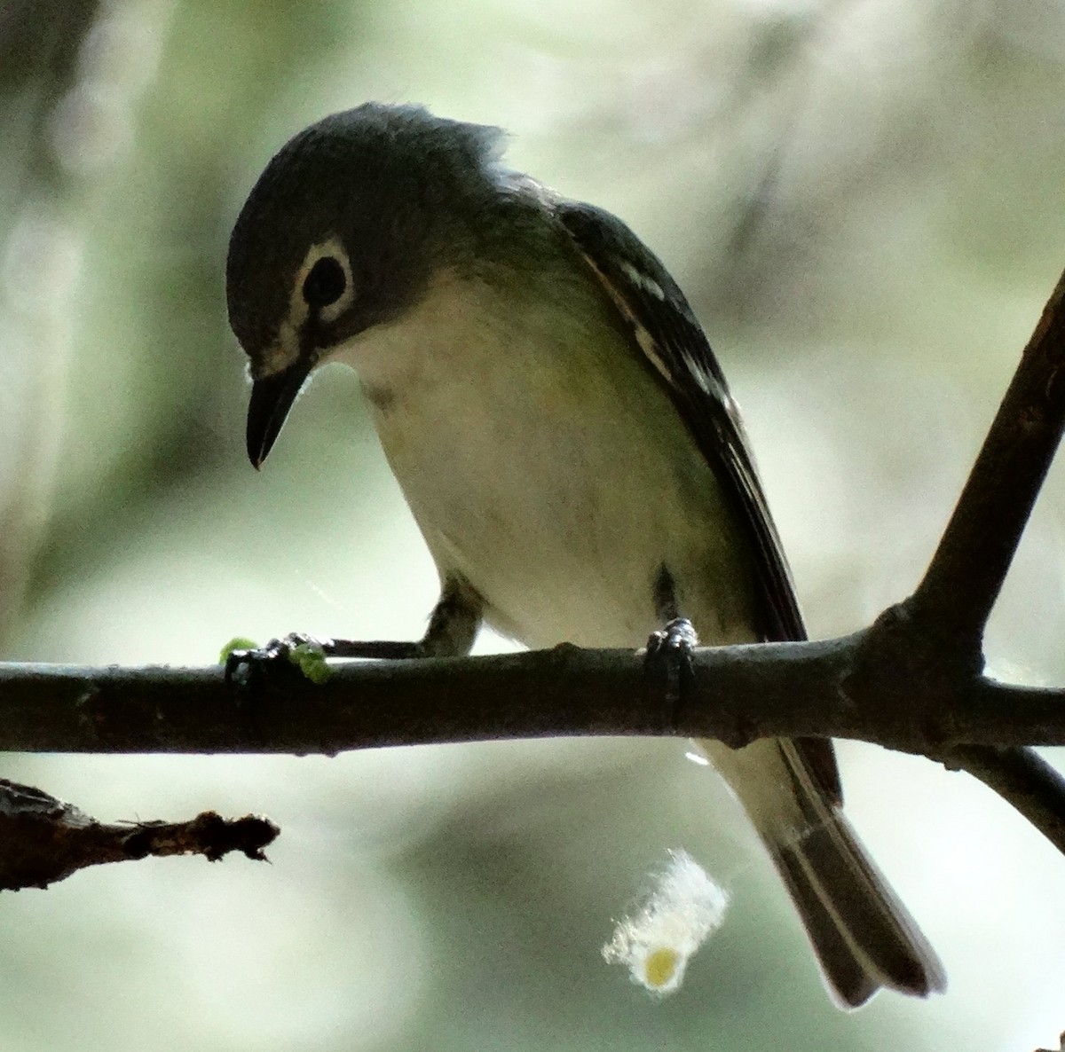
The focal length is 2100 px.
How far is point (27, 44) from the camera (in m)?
0.232
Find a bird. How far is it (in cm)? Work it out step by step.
Position in the image: (545, 447)
Edge pixels: (309, 128), (942, 984)
Size in pixels = √((942 - 309)² + (984 - 128)²) = 1065 px
True size ≈ 11.2 cm
Depth = focal length × true size / size in pixels = 2100 × 11.2 / 1065 = 22.1 cm
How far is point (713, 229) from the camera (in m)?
0.241
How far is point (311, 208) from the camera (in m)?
0.218
